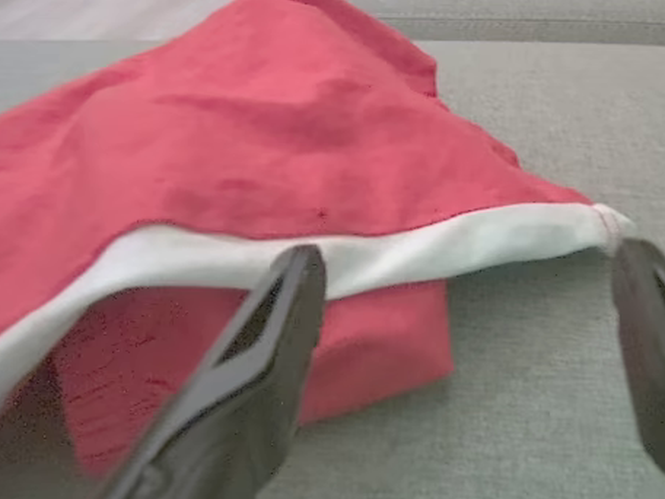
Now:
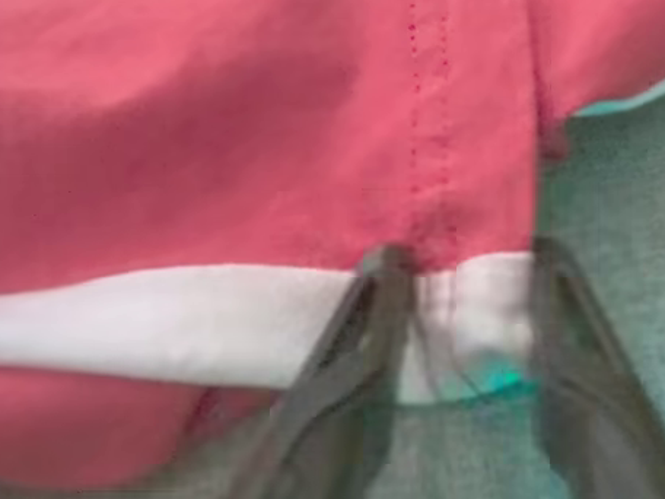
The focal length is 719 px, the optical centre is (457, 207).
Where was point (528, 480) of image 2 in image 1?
[659, 484]
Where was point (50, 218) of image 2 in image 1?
[432, 289]
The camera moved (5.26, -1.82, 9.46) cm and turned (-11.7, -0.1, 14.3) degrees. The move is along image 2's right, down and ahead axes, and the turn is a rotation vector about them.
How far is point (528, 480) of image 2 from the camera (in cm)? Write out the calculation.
Same point in image 1: (659, 484)
Lens distortion: small
With the camera's turn undone = (659, 484) rotated by (11.7, 0.1, -14.3) degrees = (692, 273)
Disparity in y = 273 - 480 = -207 px
Pixels from centre = 273 - 207 = 66 px
Depth = (focal length * move down - pixels from centre * move ahead) / disparity = (719 * (-1.82) - 66 * 9.46) / (-207) = (-1308.58 - 624.36) / (-207) = -1932.94 / (-207) = 9.3 cm
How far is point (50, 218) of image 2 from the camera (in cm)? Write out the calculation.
Same point in image 1: (432, 289)
Lens distortion: small
With the camera's turn undone = (432, 289) rotated by (11.7, 0.1, -14.3) degrees = (436, 147)
Disparity in x = 436 - 50 = 386 px
Pixels from centre = 436 - 457 = -21 px
Depth = (focal length * move right - pixels from centre * move ahead) / disparity = (719 * 5.26 - (-21) * 9.46) / 386 = (3781.94 - (-198.66)) / 386 = 3980.6 / 386 = 10.3 cm
